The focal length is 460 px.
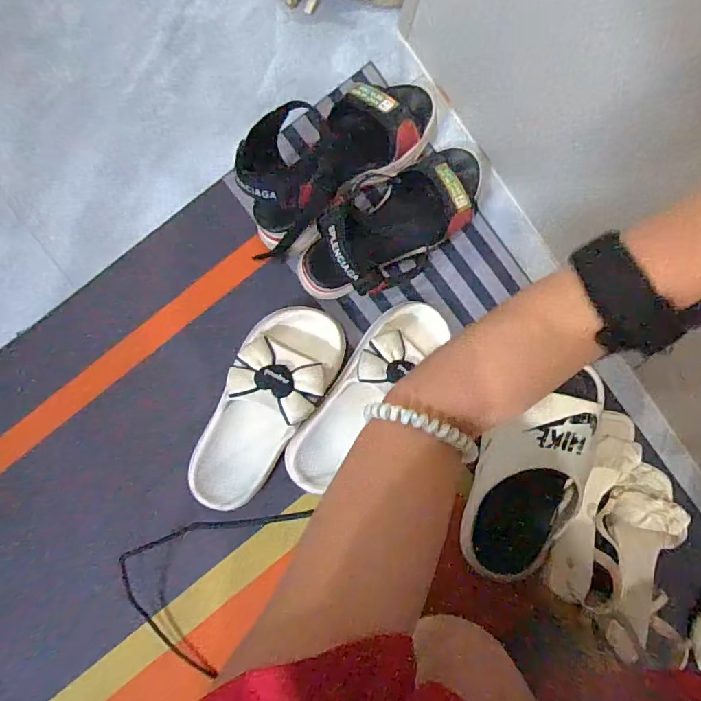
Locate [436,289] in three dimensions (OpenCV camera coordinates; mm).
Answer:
(102, -73, 552)

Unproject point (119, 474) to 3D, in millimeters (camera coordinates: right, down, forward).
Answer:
(-236, 127, 477)

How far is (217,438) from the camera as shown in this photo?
49.1cm

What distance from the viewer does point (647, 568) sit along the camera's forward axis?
0.527 m

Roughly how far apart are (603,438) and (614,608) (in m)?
0.186

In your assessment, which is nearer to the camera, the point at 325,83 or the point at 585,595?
the point at 585,595

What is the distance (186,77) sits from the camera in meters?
0.535

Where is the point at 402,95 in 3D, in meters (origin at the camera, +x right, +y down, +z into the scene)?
(0.056, -0.273, 0.500)

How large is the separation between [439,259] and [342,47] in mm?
272

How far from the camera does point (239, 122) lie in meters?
0.566

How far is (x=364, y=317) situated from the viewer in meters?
0.550

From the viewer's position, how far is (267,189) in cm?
47.2

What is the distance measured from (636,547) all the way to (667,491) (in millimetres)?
84

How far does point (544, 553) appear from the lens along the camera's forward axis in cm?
52.4

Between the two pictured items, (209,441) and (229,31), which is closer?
(209,441)

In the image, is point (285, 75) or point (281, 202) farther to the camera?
point (285, 75)

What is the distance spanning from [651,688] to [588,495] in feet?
0.632

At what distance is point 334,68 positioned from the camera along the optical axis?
0.559m

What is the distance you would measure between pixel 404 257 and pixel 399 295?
0.044m

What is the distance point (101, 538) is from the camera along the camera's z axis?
1.501 feet

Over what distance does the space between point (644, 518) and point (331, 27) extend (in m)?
0.675
